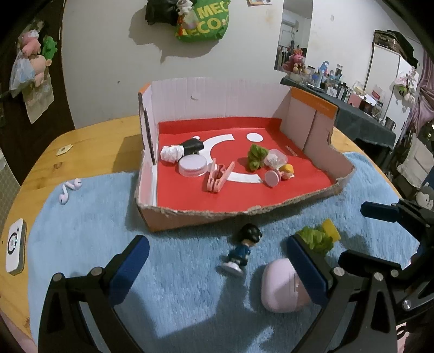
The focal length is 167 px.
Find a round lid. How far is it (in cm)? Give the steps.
Location: (193, 165)
Opposite edges: (177, 167), (207, 164)
Size in pixels = sqrt((207 - 177)**2 + (167 - 164)**2) = 30 px
Real size ~ 4.0 cm
Depth = focal length * real size / size in pixels = 167 * 4.0 / 30 = 22.3 cm
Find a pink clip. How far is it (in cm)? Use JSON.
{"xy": [217, 179], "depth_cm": 19.4}
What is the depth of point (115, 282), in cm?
6.0
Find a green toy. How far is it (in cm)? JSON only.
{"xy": [255, 156], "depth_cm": 22.8}
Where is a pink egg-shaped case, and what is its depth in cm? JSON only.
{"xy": [282, 288], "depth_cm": 11.0}
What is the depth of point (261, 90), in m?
0.277
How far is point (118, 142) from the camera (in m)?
0.294
